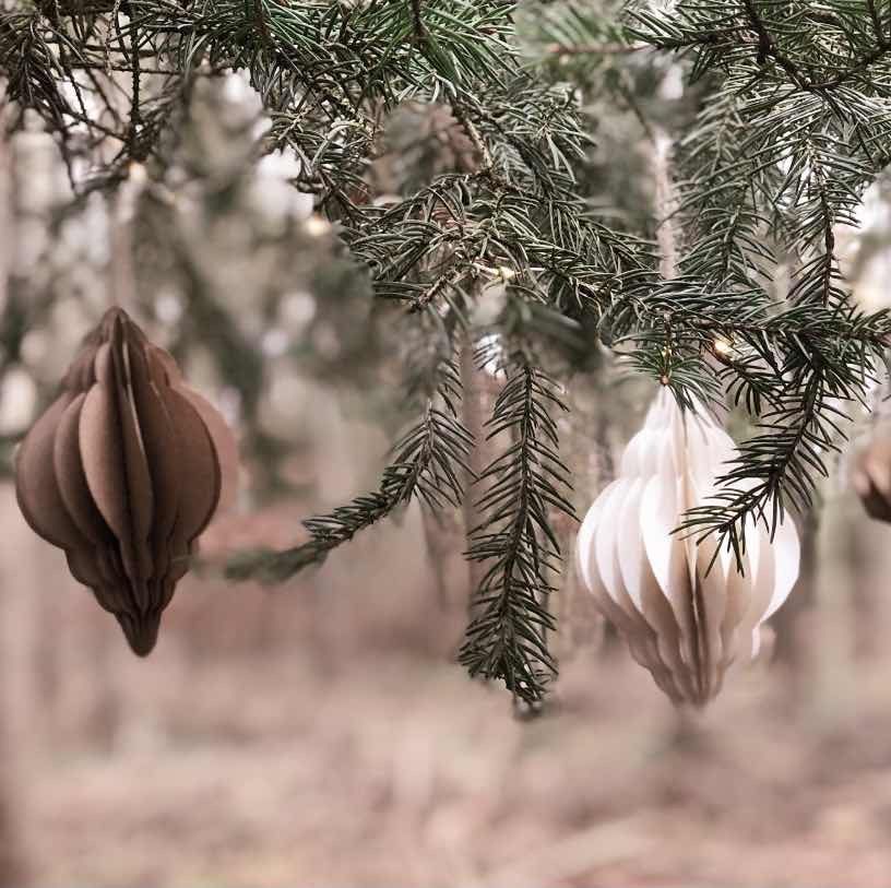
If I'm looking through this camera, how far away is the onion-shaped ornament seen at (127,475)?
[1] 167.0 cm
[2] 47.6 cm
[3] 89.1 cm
2
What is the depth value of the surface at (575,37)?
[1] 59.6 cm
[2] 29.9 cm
1
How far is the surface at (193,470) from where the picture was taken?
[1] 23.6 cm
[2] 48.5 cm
2
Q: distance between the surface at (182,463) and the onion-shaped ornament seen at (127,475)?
1.9 cm.
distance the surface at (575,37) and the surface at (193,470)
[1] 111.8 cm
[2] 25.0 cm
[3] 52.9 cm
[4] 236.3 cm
2
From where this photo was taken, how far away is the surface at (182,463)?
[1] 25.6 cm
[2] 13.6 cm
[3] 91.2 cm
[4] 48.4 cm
4
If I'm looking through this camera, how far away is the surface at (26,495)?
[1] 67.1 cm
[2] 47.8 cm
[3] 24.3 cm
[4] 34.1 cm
2
